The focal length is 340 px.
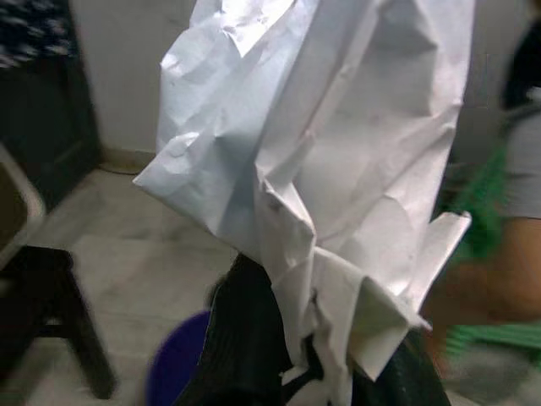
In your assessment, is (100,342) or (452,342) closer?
(100,342)

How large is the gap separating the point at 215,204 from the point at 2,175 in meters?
0.482

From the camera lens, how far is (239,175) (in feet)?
0.226

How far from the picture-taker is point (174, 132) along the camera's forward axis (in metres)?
0.085

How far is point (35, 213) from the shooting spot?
47.2 centimetres

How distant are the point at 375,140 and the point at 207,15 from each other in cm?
7.5

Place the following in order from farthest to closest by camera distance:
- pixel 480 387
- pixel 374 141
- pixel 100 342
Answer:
pixel 480 387, pixel 100 342, pixel 374 141

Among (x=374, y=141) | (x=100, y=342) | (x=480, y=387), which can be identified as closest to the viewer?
(x=374, y=141)

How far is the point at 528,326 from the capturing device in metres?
0.840

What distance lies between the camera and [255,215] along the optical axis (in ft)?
0.214

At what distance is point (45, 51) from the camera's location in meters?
1.015

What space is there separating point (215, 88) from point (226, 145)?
2.7cm

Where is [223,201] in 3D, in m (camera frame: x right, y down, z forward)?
(-0.009, 0.000, 0.070)

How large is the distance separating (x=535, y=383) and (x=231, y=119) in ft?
3.900

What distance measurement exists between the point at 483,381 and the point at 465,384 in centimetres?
5.4

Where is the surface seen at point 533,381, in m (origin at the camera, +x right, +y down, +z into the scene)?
(0.695, 0.477, 0.894)

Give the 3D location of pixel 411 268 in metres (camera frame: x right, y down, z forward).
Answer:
(0.029, 0.014, 0.070)

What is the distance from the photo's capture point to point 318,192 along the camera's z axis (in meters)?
0.065

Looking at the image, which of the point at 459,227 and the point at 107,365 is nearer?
the point at 459,227

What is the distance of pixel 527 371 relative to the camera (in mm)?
903

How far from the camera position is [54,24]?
1.006m

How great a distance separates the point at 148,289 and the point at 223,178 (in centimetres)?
100.8

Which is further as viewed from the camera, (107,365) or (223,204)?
(107,365)
